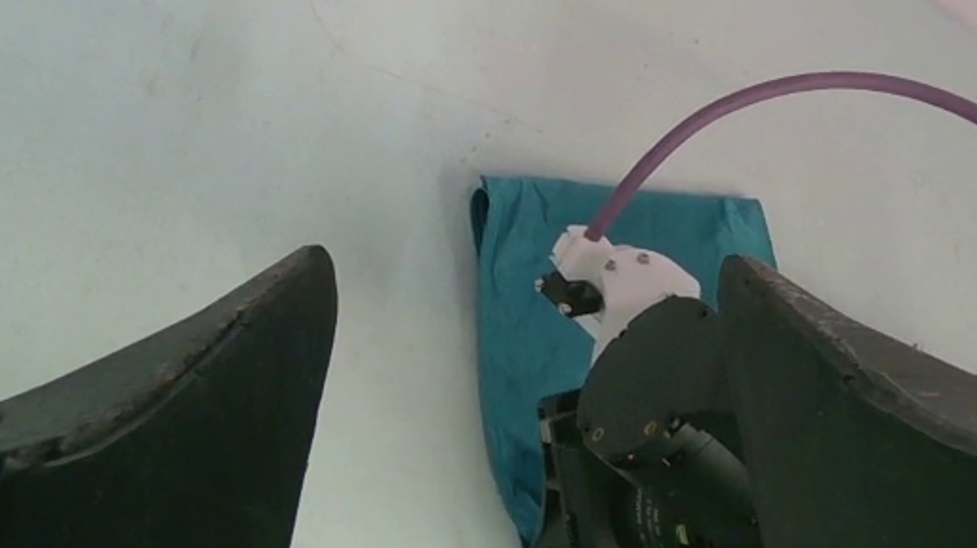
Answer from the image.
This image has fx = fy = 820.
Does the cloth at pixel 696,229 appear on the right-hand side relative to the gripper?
yes
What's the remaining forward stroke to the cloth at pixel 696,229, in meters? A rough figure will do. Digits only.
0.25
